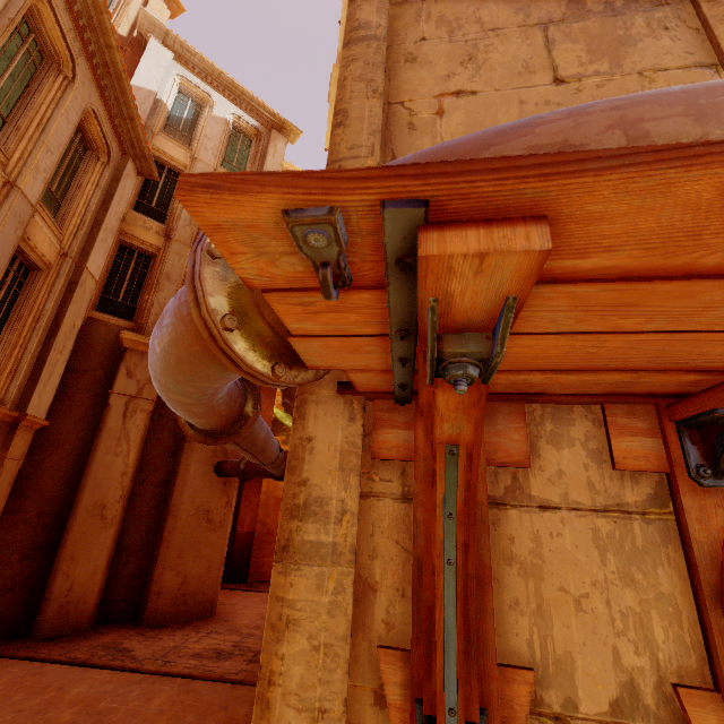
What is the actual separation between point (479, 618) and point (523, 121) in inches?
64.4

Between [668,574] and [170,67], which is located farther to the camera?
[170,67]

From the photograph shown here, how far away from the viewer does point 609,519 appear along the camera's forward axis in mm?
1482

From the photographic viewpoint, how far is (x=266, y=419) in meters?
17.0

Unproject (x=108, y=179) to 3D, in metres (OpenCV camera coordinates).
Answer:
(-7.10, -5.11, 10.12)

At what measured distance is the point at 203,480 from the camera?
10984mm

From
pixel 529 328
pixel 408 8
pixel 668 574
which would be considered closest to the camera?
pixel 529 328

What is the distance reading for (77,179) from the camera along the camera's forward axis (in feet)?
30.8

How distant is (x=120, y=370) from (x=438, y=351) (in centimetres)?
1198

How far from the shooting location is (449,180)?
1.92 feet

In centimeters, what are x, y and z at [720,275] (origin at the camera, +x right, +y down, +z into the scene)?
(76, -18, 77)

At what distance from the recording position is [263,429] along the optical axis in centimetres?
438

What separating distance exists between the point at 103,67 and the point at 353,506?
12333 millimetres

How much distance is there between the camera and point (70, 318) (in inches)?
355

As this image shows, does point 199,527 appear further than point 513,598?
Yes

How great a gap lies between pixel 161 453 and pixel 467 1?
12.0m

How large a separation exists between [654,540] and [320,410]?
1468mm

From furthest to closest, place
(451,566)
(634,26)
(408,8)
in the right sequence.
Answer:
(408,8) → (634,26) → (451,566)

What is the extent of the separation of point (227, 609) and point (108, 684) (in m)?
5.12

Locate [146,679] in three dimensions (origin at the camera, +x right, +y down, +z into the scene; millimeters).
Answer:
(-3993, 5879, 6707)

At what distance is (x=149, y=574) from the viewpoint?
9.98 metres

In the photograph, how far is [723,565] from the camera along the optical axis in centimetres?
127

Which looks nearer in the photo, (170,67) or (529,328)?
(529,328)
